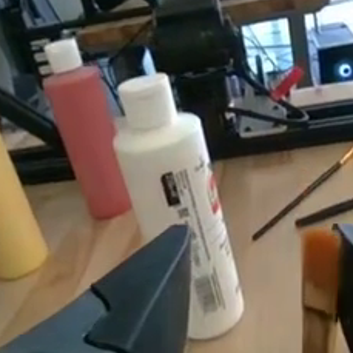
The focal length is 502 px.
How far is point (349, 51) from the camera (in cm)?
213.0
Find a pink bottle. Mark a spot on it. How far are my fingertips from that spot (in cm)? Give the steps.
Where the fingertips would meet: pixel (270, 248), depth ≈ 10.9 cm
Pink bottle: pixel (82, 122), depth ≈ 43.4 cm
Ahead = object depth - fingertip depth = 43.4 - 10.9 = 32.5 cm
Right of the fingertips ≈ -13.2 cm
Down from the fingertips ≈ -5.4 cm
Straight-line distance = √(ahead² + right² + down²) = √(32.5² + (-13.2)² + (-5.4)²) = 35.5 cm
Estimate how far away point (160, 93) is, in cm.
25.7
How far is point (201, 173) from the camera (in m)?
0.271
